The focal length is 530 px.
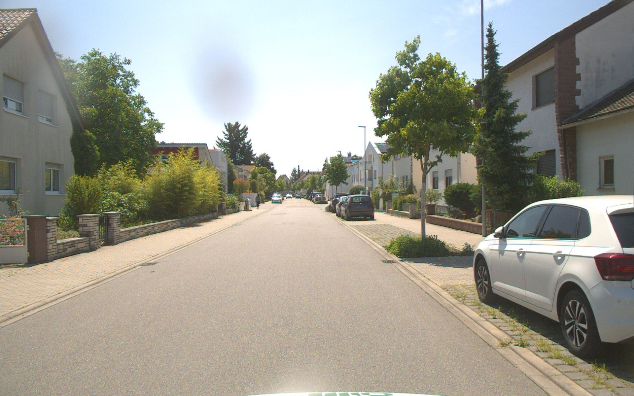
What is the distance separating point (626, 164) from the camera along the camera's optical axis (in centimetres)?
1544

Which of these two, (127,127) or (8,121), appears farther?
(127,127)

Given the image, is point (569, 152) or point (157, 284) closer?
point (157, 284)

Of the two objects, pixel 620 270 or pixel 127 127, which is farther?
pixel 127 127

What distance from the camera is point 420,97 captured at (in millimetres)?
13011

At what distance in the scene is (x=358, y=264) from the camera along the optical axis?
11476mm

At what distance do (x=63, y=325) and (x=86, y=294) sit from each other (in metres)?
2.23

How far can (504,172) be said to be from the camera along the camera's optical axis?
1716 centimetres

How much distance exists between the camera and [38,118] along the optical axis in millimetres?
21342

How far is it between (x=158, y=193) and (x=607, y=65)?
20.6 m

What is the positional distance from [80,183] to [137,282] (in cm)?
1297

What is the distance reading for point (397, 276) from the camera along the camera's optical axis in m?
9.91

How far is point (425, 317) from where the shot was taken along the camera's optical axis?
673cm

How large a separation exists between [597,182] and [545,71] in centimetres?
560

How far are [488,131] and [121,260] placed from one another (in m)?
11.8

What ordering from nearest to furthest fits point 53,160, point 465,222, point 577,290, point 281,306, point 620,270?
point 620,270
point 577,290
point 281,306
point 465,222
point 53,160

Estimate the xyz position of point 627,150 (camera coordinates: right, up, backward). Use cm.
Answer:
(882, 123, -1541)

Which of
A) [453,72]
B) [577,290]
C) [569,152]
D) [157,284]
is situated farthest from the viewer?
[569,152]

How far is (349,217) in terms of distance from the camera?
32.5 meters

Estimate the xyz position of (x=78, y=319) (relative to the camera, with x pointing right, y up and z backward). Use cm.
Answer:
(-314, -153, -686)

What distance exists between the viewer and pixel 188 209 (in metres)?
28.1

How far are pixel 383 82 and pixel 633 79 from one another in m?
9.59

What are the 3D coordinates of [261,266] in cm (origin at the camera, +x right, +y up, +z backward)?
(-129, -144, -1128)
